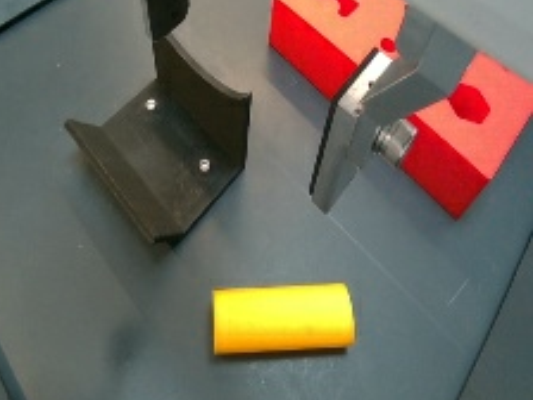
camera depth of the dark fixture near (x=162, y=151) (inches): 13.5
the yellow peg near (x=284, y=320) depth (from camera) (inches): 10.3
direct distance the red board near (x=341, y=22)–the yellow peg near (x=284, y=320) (inches): 8.7
the red board near (x=341, y=22) range from camera (inches): 14.1
